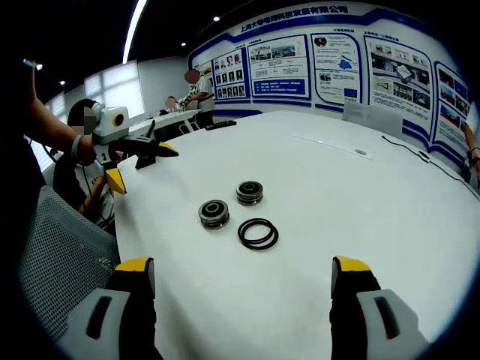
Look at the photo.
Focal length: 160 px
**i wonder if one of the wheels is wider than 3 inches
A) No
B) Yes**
A)

